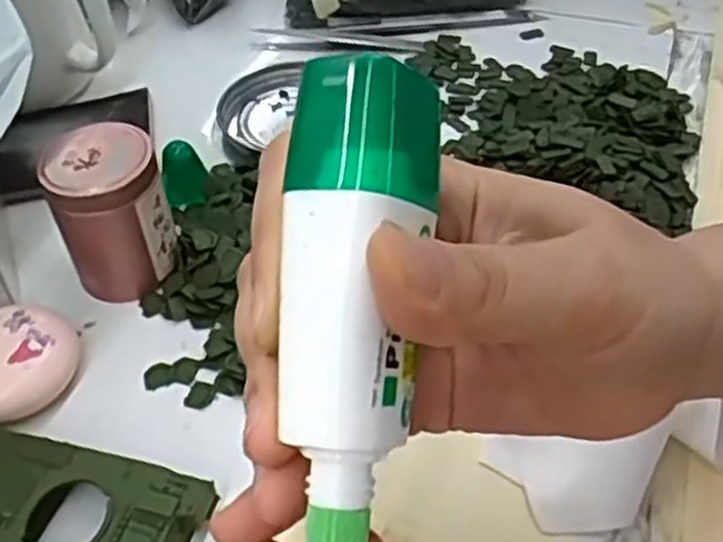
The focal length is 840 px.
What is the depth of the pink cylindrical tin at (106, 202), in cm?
35.3
